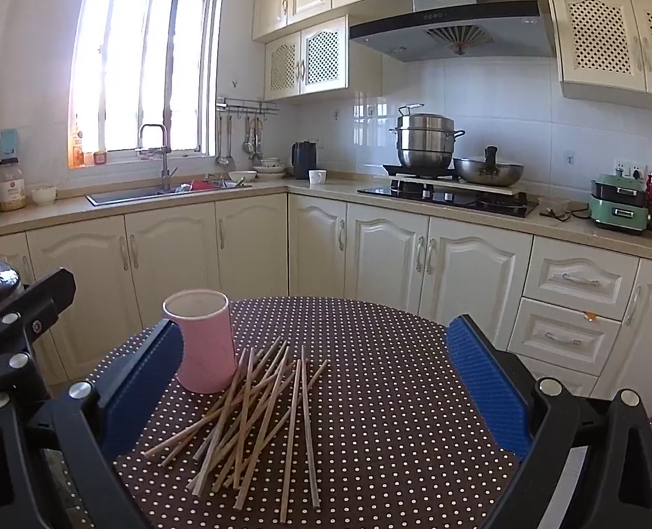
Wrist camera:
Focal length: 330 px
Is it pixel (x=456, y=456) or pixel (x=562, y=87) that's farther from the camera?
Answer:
pixel (x=562, y=87)
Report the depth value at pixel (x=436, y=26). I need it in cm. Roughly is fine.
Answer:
101
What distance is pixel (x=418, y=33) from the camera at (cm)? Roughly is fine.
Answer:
112
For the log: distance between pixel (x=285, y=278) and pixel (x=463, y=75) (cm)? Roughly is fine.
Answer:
148
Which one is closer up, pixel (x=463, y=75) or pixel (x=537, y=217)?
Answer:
pixel (x=537, y=217)
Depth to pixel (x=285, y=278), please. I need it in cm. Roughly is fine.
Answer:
183
